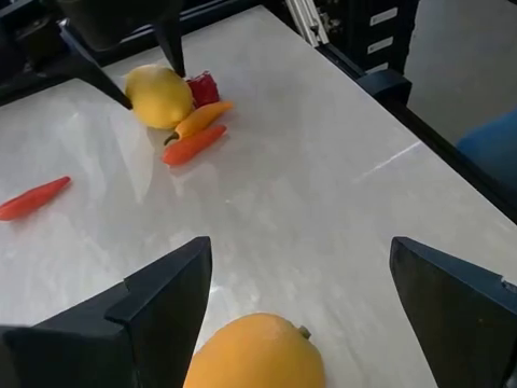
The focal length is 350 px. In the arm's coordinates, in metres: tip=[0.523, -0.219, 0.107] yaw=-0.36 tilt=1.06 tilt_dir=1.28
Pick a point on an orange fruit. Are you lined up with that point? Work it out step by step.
Orange fruit: pixel (253, 350)
Where the gripper would land if lowered vertically: (314, 334)
Error right in the picture ≈ -0.026 m
Error up in the picture ≈ -0.012 m
Picture right, in the arm's axes = (cos(yaw), sin(yaw)) = (cos(-0.36), sin(-0.36)) = (0.936, -0.352)
Picture up, in the arm's axes = (-sin(yaw), cos(yaw)) = (0.352, 0.936)
Move = error right × picture right + error up × picture up = -0.026 × (0.936, -0.352) + (-0.012) × (0.352, 0.936) = (-0.029, -0.002) m
Goal = tip + move = (0.523, -0.219) + (-0.029, -0.002) = (0.494, -0.221) m
Length of the move = √((-0.029)² + (-0.002)²) = 0.029 m
Lined up (within 0.02 m)? 0.029 ≥ 0.02, so no
